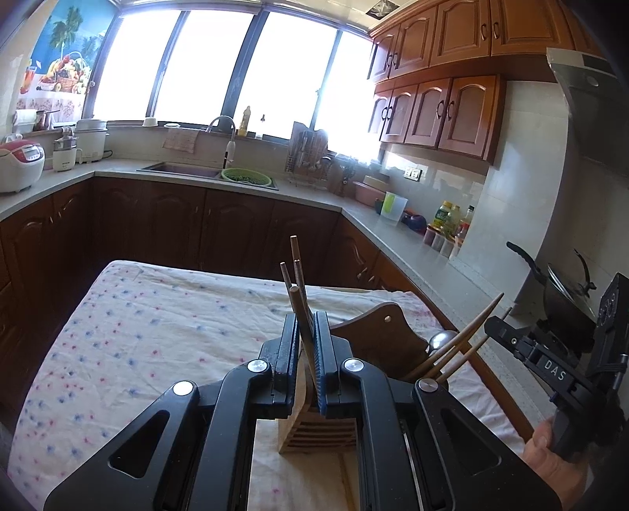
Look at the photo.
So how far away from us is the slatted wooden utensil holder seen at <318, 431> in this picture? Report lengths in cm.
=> 18.3
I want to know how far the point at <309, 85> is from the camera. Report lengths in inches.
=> 62.2
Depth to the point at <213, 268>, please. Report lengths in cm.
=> 131.0
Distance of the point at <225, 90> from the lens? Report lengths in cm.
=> 148.2
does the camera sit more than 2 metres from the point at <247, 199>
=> no
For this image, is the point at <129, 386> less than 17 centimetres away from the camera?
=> no
